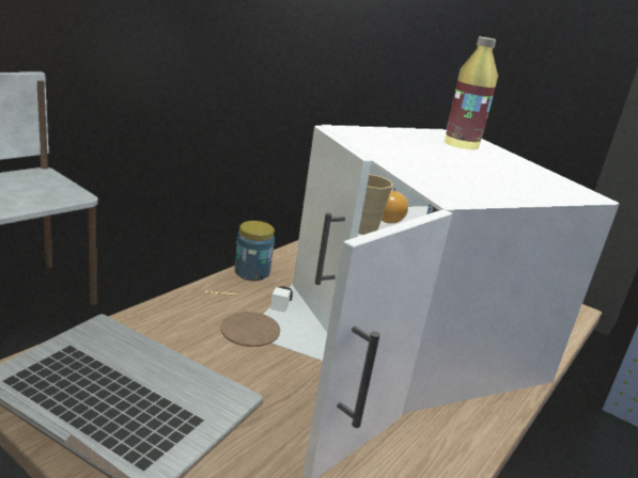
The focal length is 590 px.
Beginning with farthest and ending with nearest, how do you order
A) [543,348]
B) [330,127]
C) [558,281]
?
[330,127] → [543,348] → [558,281]

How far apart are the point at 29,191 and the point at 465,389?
188.5 centimetres

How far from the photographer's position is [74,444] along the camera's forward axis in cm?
52.7

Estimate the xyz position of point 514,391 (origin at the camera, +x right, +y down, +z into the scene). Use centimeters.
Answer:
(32.6, 25.4, 97.8)

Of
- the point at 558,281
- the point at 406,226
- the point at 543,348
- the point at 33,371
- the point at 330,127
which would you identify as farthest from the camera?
the point at 330,127

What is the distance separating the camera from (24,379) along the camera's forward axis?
0.826 metres

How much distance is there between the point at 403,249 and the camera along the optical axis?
68.2 cm

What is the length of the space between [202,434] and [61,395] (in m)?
0.205

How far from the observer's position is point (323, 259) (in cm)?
98.3

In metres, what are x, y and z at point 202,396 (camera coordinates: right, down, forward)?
(-0.166, 0.225, 0.844)

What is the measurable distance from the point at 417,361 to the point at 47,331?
1789 millimetres

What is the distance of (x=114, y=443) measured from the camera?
742mm

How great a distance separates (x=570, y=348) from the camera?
1127mm

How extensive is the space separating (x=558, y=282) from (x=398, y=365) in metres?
0.301

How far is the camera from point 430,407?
35.70 inches

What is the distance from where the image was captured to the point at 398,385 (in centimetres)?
82.0

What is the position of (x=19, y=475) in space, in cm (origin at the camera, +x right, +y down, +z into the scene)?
(-81.3, 64.4, 161.3)

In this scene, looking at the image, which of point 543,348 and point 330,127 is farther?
point 330,127

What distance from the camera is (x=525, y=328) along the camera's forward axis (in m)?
0.917

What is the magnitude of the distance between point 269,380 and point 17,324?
167.6 cm

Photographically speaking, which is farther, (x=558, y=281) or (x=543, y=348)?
(x=543, y=348)

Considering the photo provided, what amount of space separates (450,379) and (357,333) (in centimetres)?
30.4
